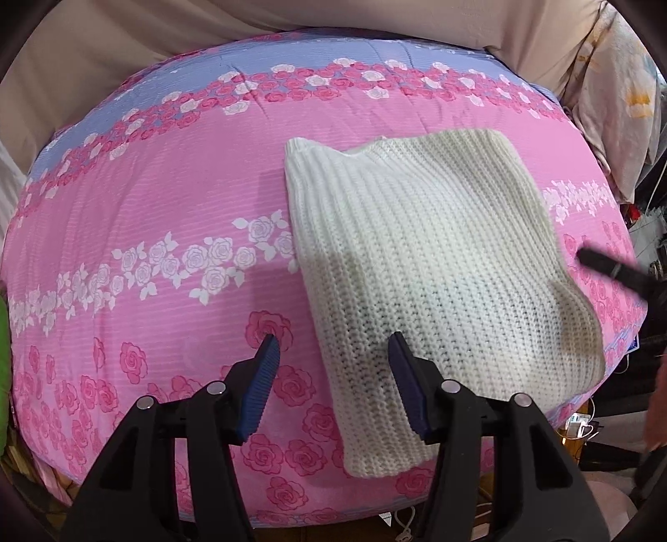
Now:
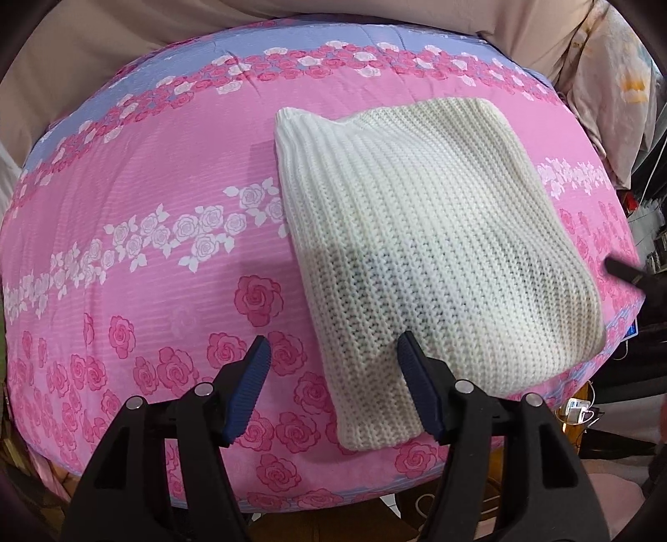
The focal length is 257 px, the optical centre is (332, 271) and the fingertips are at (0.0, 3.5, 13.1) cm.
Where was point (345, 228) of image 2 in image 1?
[355, 270]
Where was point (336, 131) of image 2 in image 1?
[347, 166]
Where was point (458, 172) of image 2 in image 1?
[468, 213]
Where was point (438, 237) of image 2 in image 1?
[447, 284]
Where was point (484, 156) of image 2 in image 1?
[494, 193]
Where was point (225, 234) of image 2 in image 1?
[235, 268]
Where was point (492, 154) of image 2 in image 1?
[502, 191]
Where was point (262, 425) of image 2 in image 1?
[272, 450]
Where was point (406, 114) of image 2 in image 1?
[417, 148]
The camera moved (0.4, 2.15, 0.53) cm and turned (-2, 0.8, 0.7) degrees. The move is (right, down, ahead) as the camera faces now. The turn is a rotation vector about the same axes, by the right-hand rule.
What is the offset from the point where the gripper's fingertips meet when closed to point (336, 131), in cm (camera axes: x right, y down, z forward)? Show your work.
Same point in image 1: (347, 166)
Lens distortion: too large to triangulate
Estimated depth ≈ 18.1 cm
Right of the camera ≈ 0.3 cm
Down from the camera ≈ -11.0 cm
From the fingertips = (right, down, depth) − fingertips = (0.3, -11.0, 18.1) − (0.0, 3.5, 13.1) = (0.3, -14.5, 5.0) cm
If I closed now, would that point be between the fingertips? no
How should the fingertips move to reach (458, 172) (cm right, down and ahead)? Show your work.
Same point in image 1: (468, 213)
Lens distortion: too large to triangulate
Estimated depth ≈ 16.3 cm
Right of the camera ≈ 9.3 cm
Down from the camera ≈ -7.3 cm
From the fingertips = (right, down, depth) − fingertips = (9.3, -7.3, 16.3) − (0.0, 3.5, 13.1) = (9.3, -10.8, 3.2) cm
If I closed now, would that point be between the fingertips? no
